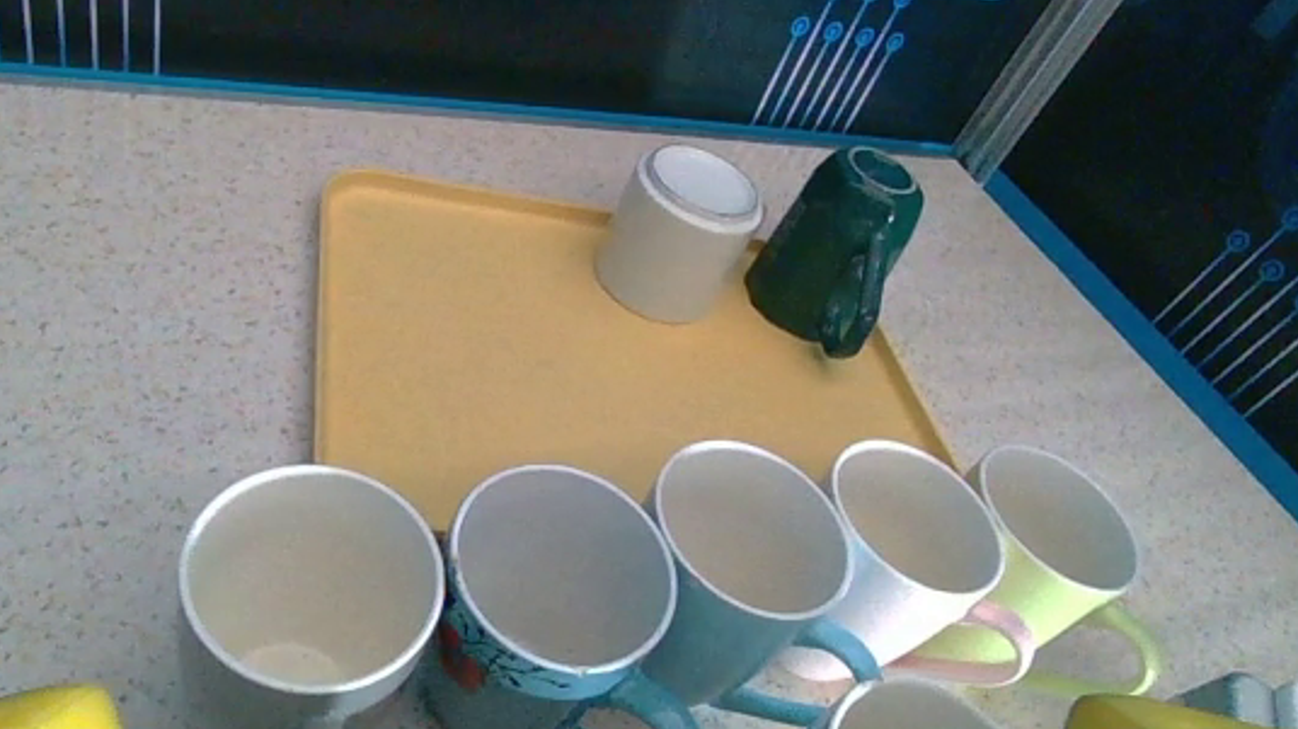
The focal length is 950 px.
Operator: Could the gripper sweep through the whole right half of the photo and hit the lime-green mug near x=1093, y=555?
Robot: Yes.
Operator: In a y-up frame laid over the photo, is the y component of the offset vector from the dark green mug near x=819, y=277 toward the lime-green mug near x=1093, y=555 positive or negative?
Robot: Negative.
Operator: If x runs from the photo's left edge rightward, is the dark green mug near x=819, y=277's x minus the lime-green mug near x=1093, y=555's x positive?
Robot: No.
